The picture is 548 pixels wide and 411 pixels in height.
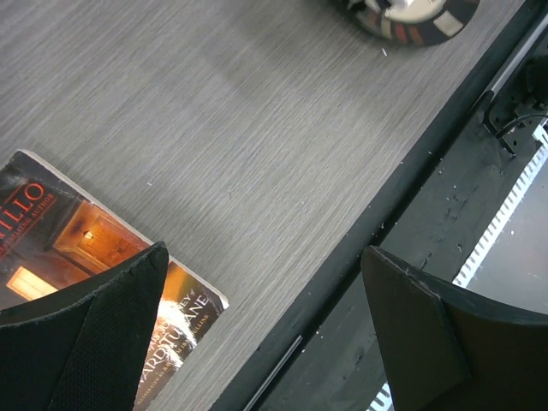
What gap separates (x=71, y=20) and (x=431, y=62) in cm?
36.7

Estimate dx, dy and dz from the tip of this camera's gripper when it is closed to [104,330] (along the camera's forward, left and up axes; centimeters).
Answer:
(-6.1, 4.2, -1.5)

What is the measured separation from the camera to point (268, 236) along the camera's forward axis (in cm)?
32.1

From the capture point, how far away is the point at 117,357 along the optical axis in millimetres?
96

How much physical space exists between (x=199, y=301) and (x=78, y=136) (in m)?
0.167

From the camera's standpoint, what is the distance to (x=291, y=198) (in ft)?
1.081

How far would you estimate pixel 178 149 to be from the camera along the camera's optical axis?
295 millimetres

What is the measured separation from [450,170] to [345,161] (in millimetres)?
142

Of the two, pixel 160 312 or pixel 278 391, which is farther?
pixel 278 391

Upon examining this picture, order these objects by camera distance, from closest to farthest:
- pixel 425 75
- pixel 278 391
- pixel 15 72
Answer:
1. pixel 15 72
2. pixel 278 391
3. pixel 425 75

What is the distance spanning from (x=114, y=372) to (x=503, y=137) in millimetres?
476

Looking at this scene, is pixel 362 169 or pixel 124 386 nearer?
pixel 124 386

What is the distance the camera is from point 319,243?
1.113 feet

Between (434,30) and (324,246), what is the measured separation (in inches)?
10.55

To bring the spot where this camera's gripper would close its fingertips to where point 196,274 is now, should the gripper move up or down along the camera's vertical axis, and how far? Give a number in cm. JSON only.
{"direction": "down", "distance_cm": 4.1}

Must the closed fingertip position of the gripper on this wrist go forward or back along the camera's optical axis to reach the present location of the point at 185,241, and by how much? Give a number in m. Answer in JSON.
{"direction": "forward", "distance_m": 0.147}

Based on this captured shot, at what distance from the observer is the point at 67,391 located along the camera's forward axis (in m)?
0.073

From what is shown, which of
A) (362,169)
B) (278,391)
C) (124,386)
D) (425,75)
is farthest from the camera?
(425,75)

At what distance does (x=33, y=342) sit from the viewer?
0.061 metres

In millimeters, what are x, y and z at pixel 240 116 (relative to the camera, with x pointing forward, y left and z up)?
(313, 32, 85)

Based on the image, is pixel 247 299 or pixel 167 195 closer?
pixel 167 195

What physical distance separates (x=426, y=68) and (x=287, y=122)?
190mm

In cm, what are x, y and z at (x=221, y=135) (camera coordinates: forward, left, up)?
(30.8, 4.9, 6.5)

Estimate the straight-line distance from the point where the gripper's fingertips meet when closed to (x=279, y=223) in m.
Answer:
0.176

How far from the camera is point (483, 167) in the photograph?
410 mm

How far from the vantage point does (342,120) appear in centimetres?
34.9

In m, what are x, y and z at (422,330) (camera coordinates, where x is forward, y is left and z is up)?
(0.091, -0.040, -0.034)
